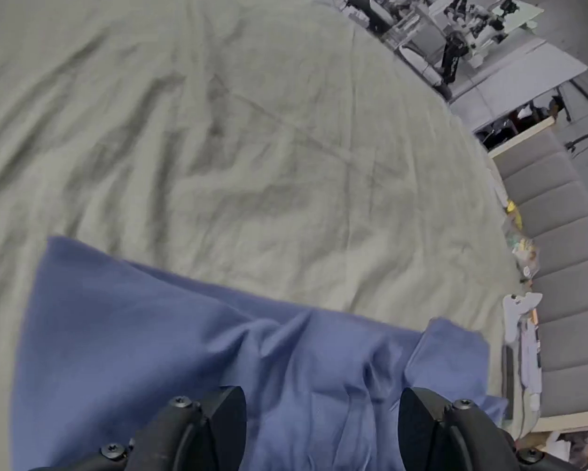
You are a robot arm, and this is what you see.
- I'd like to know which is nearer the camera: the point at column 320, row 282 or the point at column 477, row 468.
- The point at column 477, row 468
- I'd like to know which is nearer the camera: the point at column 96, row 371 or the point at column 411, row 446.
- The point at column 411, row 446
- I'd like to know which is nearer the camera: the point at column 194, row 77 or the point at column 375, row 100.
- The point at column 194, row 77
